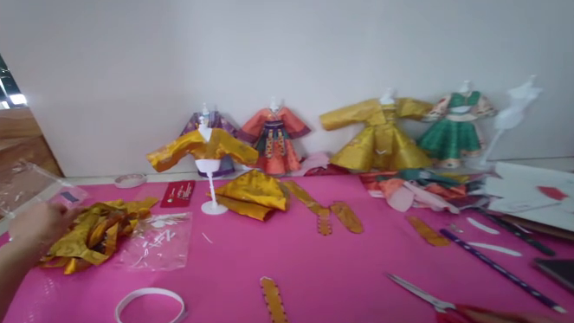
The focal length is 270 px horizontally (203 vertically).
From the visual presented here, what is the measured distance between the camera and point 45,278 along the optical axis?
316mm

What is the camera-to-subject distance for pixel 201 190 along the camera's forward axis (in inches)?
25.95

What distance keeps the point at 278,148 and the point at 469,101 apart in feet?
1.286

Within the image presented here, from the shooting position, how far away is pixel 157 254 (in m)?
0.411

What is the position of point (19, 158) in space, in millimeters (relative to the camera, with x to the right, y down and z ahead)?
(-688, -16, 531)

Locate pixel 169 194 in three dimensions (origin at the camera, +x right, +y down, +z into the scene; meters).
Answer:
(-0.286, 0.109, 0.627)

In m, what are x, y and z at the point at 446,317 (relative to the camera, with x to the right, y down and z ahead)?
(0.172, 0.238, 0.376)

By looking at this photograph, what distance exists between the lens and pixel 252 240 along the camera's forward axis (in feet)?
1.571

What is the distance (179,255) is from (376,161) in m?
0.590

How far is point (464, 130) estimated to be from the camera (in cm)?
76.4

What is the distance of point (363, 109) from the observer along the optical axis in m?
0.705

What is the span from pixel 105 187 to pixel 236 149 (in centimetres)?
43.8

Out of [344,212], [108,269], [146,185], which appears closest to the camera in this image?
[108,269]

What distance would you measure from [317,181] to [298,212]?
165 millimetres

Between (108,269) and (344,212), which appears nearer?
(108,269)

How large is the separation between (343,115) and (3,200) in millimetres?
812

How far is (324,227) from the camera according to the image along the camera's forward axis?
0.539 metres

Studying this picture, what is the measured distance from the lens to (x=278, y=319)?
33.2cm

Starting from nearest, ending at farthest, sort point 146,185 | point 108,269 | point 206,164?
point 108,269 < point 206,164 < point 146,185

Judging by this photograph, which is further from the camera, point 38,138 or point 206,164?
point 38,138

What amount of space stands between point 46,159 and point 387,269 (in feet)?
2.898

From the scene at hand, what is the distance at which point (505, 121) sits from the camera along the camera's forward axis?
78.6 centimetres

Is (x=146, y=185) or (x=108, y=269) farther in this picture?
(x=146, y=185)
